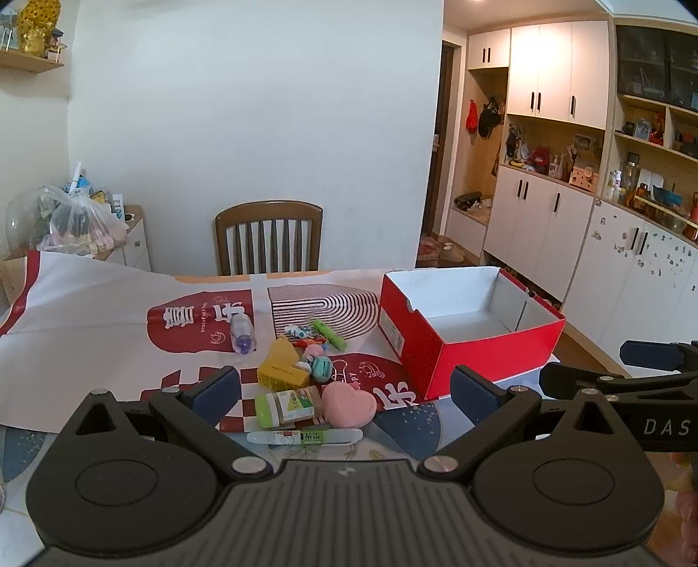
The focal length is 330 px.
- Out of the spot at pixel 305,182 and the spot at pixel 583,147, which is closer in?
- the spot at pixel 305,182
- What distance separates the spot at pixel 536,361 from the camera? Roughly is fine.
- ~0.51 m
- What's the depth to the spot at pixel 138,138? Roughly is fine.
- ~1.01 m
